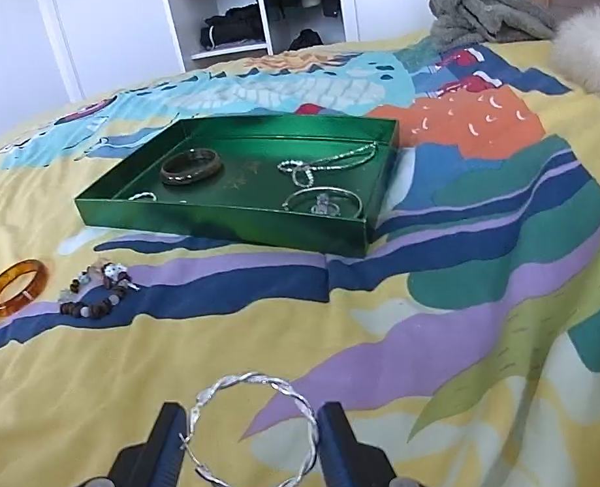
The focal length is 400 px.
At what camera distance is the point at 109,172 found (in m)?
0.423

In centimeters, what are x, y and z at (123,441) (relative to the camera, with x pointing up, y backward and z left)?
(-10.8, -18.7, 9.8)

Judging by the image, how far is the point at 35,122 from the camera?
1.101 meters

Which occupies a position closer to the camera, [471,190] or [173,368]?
[173,368]

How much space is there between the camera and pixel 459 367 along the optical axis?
0.203 meters

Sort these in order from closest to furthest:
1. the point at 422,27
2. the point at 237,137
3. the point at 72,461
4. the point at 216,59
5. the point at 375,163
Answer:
the point at 72,461, the point at 375,163, the point at 237,137, the point at 422,27, the point at 216,59

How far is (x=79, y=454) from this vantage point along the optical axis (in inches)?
7.07

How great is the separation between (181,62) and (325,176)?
1.488 m

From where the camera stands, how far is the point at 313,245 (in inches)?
12.21

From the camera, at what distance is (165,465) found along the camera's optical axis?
0.079m

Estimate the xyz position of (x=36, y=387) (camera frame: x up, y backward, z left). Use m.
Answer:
(-0.097, -0.224, 0.184)

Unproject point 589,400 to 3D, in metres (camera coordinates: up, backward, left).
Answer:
(-0.068, -0.147, -0.145)

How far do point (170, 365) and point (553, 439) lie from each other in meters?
0.222

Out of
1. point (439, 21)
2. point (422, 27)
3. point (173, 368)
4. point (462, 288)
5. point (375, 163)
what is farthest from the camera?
point (422, 27)

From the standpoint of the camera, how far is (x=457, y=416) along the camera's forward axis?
17.8 centimetres

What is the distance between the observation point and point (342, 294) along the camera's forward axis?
265 millimetres

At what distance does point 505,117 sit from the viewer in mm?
385

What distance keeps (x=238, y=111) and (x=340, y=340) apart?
475 mm

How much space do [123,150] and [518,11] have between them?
78.6 centimetres

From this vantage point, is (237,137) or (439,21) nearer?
(237,137)

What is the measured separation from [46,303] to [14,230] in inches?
7.96

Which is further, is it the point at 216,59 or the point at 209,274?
the point at 216,59

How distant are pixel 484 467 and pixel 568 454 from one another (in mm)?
43
